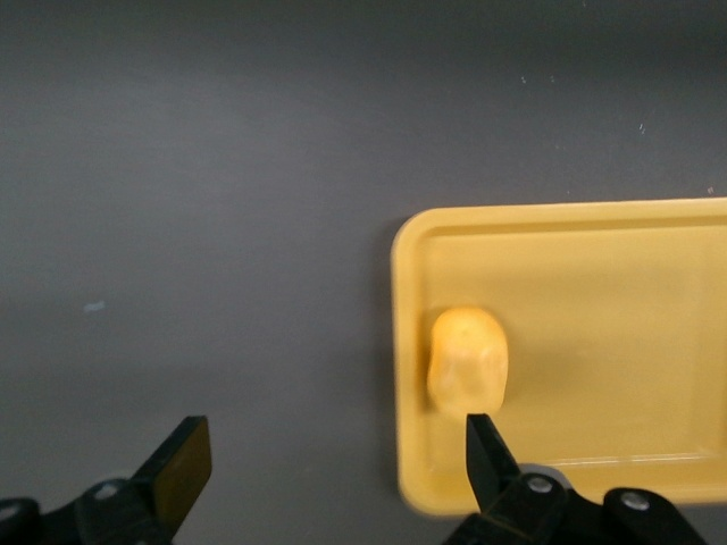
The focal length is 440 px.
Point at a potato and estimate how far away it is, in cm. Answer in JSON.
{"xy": [467, 358], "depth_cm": 33.7}
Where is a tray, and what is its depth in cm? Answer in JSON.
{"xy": [613, 329], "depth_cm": 38.0}
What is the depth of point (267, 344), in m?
0.383
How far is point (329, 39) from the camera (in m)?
0.343
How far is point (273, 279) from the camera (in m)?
0.373
